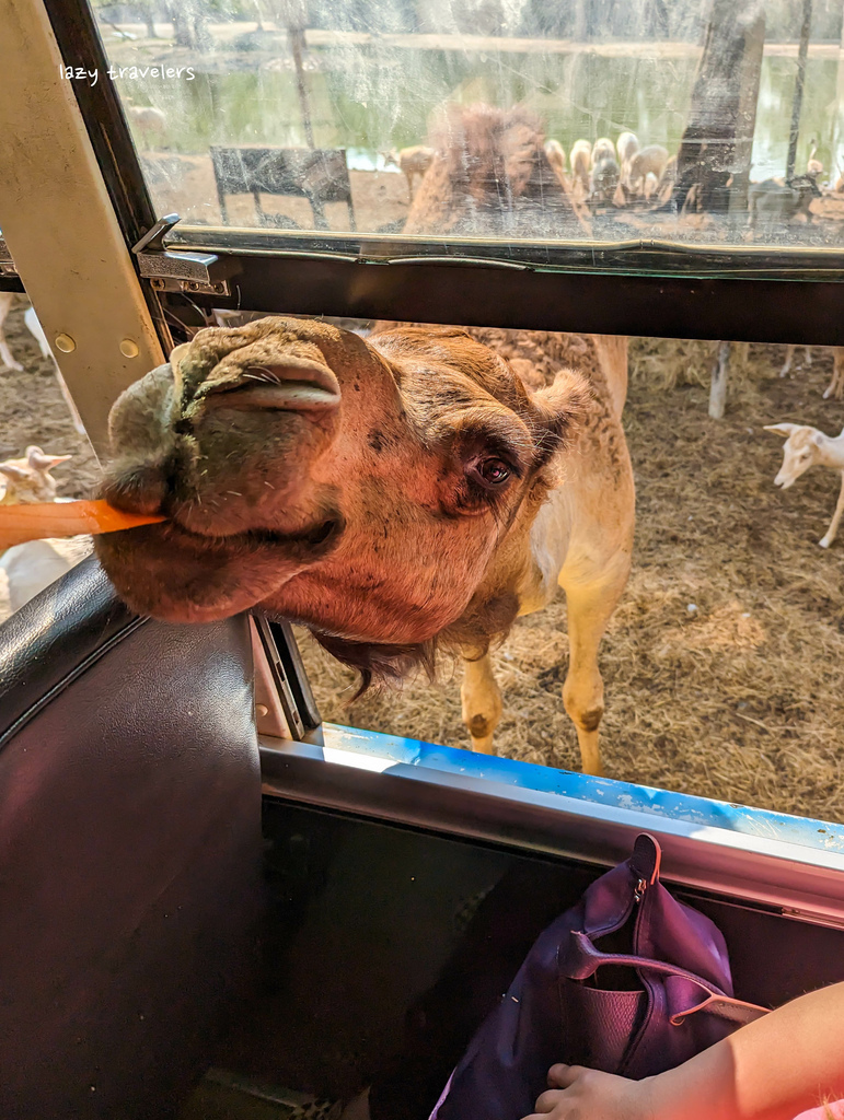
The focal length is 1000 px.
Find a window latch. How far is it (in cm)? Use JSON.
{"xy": [181, 265], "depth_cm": 72.7}
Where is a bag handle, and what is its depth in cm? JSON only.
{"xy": [710, 1004], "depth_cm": 69.5}
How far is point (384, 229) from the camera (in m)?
0.743
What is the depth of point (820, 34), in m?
0.621
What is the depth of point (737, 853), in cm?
79.9
